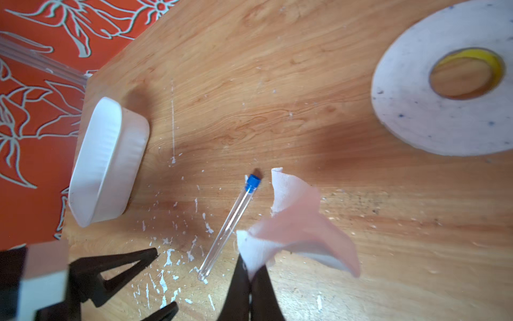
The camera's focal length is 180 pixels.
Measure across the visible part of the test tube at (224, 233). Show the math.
True span ≈ 19.5 cm
Edge pixels: (199, 280), (256, 176)
Apparent span = √((256 − 199)² + (280 − 176)²) = 119 px
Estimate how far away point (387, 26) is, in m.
0.212
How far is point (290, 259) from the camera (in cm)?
22.7
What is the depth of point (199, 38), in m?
0.398
